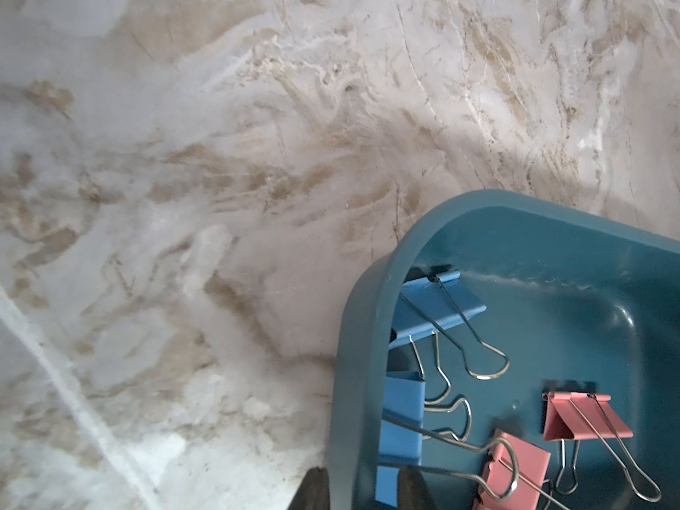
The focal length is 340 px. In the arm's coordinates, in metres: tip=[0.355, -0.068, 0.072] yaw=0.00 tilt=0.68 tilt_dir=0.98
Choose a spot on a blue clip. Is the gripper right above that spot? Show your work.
Blue clip: pixel (412, 327)
Where the gripper would land: (310, 420)
Offset right in the picture ~ 0.041 m
Offset up in the picture ~ 0.038 m
Picture right, in the arm's axes = (cos(yaw), sin(yaw)) = (cos(0.00), sin(0.00)) = (1.000, 0.000)
Picture up, in the arm's axes = (-sin(yaw), cos(yaw)) = (0.000, 1.000)
Move = offset right * picture right + offset up * picture up = 0.041 * (1.000, 0.000) + 0.038 * (0.000, 1.000) = (0.041, 0.038) m
Goal = tip + move = (0.355, -0.068) + (0.041, 0.038) = (0.396, -0.030) m
Distance to move = sqrt(0.041**2 + 0.038**2) = 0.056 m
Lined up (within 0.02 m)? 0.056 >= 0.02, so no
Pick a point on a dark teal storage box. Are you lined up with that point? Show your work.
Dark teal storage box: pixel (621, 313)
Where the gripper would land: (310, 420)
Offset right in the picture ~ 0.210 m
Offset up in the picture ~ 0.045 m
Picture right, in the arm's axes = (cos(yaw), sin(yaw)) = (cos(0.00), sin(0.00)) = (1.000, 0.000)
Picture up, in the arm's axes = (-sin(yaw), cos(yaw)) = (0.000, 1.000)
Move = offset right * picture right + offset up * picture up = 0.210 * (1.000, 0.000) + 0.045 * (0.000, 1.000) = (0.210, 0.045) m
Goal = tip + move = (0.355, -0.068) + (0.210, 0.045) = (0.565, -0.023) m
Distance to move = sqrt(0.210**2 + 0.045**2) = 0.215 m
Lined up (within 0.02 m)? 0.215 >= 0.02, so no
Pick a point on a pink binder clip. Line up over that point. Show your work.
Pink binder clip: pixel (581, 417)
Where the gripper would land: (310, 420)
Offset right in the picture ~ 0.161 m
Offset up in the picture ~ -0.013 m
Picture right, in the arm's axes = (cos(yaw), sin(yaw)) = (cos(0.00), sin(0.00)) = (1.000, 0.000)
Picture up, in the arm's axes = (-sin(yaw), cos(yaw)) = (0.000, 1.000)
Move = offset right * picture right + offset up * picture up = 0.161 * (1.000, 0.000) + (-0.013) * (0.000, 1.000) = (0.161, -0.013) m
Goal = tip + move = (0.355, -0.068) + (0.161, -0.013) = (0.516, -0.081) m
Distance to move = sqrt(0.161**2 + (-0.013)**2) = 0.162 m
Lined up to begin with (within 0.02 m)? 0.162 >= 0.02, so no
